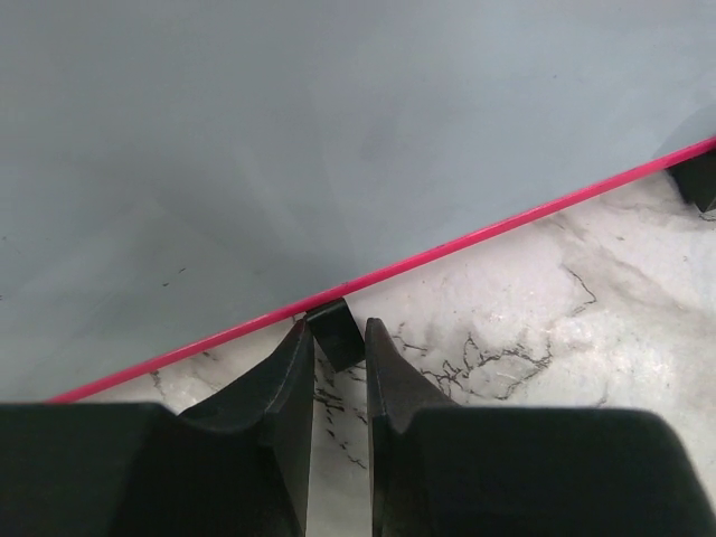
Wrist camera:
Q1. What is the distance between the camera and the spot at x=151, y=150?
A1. Estimated at 14.8 cm.

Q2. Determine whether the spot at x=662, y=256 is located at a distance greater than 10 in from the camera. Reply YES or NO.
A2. NO

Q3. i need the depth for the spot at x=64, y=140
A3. The spot at x=64, y=140 sits about 14.6 cm away.

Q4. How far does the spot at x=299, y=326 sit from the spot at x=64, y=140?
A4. I get 10.2 cm.

